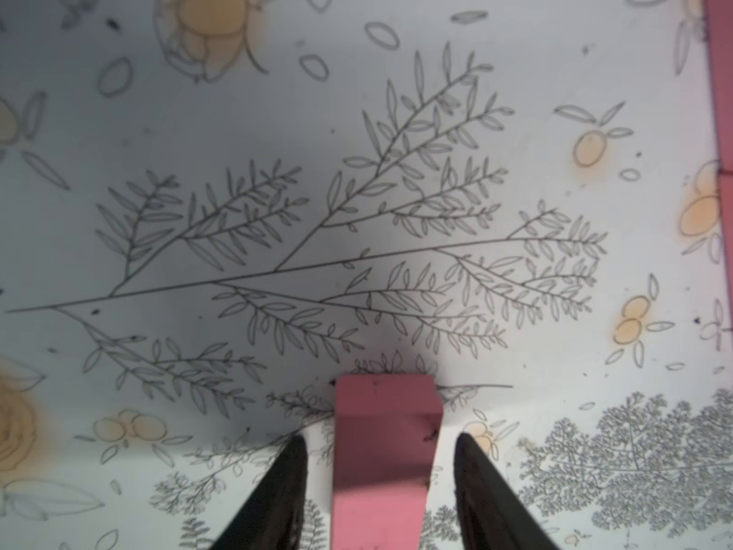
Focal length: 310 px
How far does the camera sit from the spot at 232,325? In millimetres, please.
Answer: 84
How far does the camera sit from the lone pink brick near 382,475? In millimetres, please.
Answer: 87
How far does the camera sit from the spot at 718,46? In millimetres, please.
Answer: 68
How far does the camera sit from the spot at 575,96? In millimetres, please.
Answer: 71
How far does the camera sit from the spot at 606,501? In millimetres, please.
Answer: 126
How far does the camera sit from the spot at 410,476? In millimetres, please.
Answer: 88
